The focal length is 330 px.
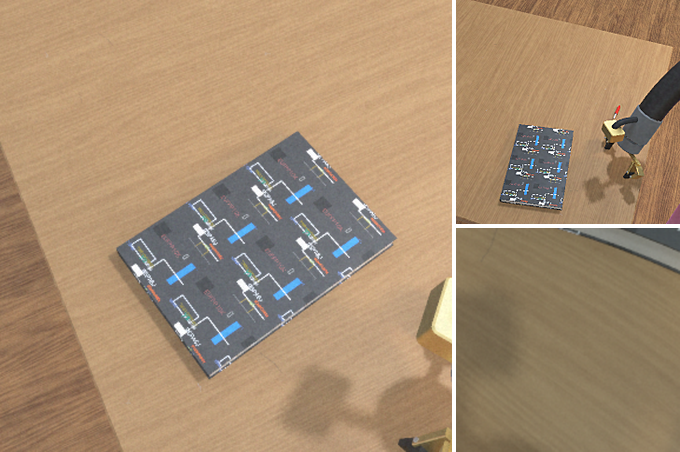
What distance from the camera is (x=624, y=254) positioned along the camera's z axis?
14.9cm

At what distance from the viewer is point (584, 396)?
0.414ft

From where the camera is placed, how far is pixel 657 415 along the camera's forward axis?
122 millimetres

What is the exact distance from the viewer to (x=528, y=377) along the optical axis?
13.0 cm

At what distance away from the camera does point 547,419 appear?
0.405ft

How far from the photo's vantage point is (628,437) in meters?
0.12

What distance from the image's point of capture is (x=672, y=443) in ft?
0.39
